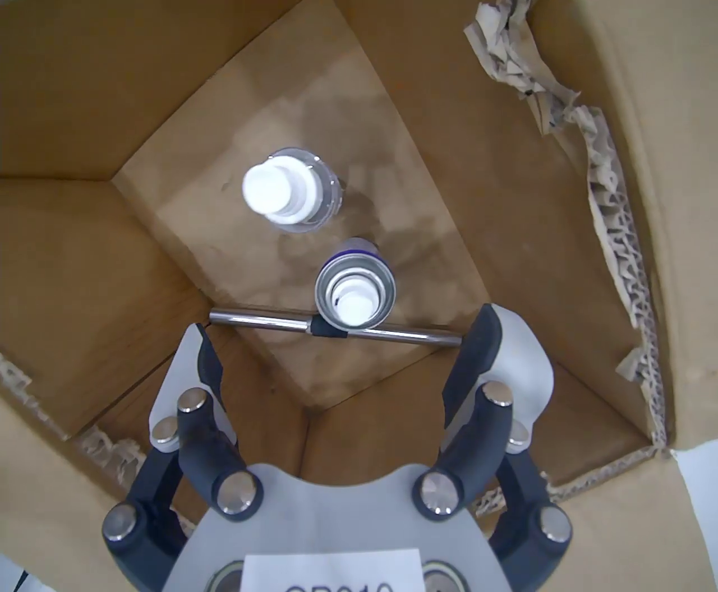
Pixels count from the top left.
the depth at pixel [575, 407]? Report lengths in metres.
0.147
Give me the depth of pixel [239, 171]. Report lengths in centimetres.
20.8
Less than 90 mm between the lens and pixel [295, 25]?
No.
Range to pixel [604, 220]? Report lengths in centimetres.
7.5
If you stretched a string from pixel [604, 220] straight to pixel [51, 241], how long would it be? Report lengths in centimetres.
26.5
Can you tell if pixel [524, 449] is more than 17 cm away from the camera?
No.
